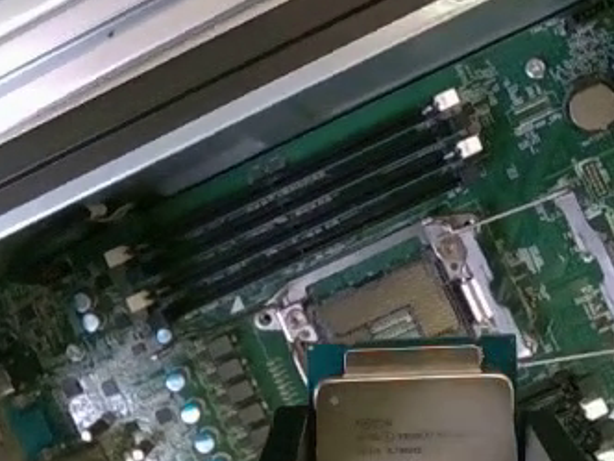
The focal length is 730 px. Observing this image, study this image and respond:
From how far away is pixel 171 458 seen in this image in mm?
323

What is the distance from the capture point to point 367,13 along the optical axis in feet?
0.499

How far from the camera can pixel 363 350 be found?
15.2 cm

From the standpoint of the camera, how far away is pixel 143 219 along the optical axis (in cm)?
31.7

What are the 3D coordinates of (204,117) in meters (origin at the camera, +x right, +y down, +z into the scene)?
(-0.022, -0.024, 0.158)

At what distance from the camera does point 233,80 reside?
15.6 centimetres

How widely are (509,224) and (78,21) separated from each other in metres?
0.216

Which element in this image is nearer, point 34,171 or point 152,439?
point 34,171

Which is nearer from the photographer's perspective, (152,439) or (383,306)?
(383,306)

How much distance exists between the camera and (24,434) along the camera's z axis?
0.319 m

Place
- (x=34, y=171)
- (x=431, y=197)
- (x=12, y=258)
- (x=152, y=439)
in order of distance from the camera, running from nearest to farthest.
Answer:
(x=34, y=171) → (x=12, y=258) → (x=431, y=197) → (x=152, y=439)

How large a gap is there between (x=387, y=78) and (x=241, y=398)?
146 millimetres

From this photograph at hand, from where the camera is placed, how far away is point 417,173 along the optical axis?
299 mm

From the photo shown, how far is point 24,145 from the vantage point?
16.2 centimetres

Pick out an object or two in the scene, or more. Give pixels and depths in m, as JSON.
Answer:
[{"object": "memory modules", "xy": [324, 186], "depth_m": 0.305}, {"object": "socket", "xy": [392, 304], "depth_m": 0.301}]

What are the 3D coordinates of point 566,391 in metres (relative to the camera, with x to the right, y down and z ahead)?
(0.104, 0.064, 0.286)

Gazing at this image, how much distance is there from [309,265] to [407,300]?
1.72 inches

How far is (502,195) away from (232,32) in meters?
0.175
